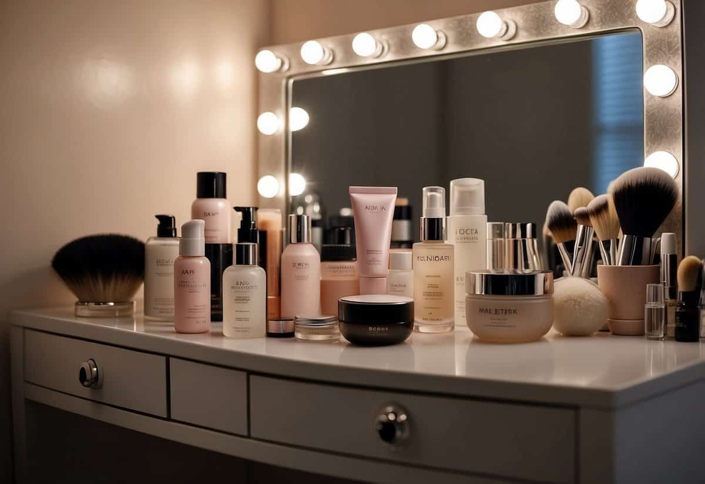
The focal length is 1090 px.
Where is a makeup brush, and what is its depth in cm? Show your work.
Position in the image: (641, 210)
Edges: (630, 264), (651, 168)
Apparent size = √((651 − 630)² + (264 − 168)²) = 98 px
True size ≈ 10.6 cm
Depth = focal length × true size / apparent size = 1090 × 10.6 / 98 = 117.9 cm
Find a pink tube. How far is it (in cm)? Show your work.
Position in the image: (372, 234)
Edges: (372, 293), (373, 186)
Apparent size = √((373 − 372)² + (293 − 186)²) = 107 px
True size ≈ 12.1 cm
Depth = focal length × true size / apparent size = 1090 × 12.1 / 107 = 123.3 cm
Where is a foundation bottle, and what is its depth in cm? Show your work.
Position in the image: (433, 268)
Edges: (433, 186), (434, 331)
Apparent size = √((434 − 433)² + (331 − 186)²) = 145 px
True size ≈ 15.8 cm
Depth = focal length × true size / apparent size = 1090 × 15.8 / 145 = 118.8 cm
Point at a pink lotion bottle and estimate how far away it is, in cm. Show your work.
Position in the image: (192, 281)
Edges: (191, 332), (192, 221)
Apparent size = √((192 − 191)² + (332 − 221)²) = 111 px
True size ≈ 12.0 cm
Depth = focal length × true size / apparent size = 1090 × 12.0 / 111 = 117.8 cm
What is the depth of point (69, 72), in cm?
135.5
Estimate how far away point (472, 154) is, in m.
1.394
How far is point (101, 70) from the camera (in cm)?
139.4
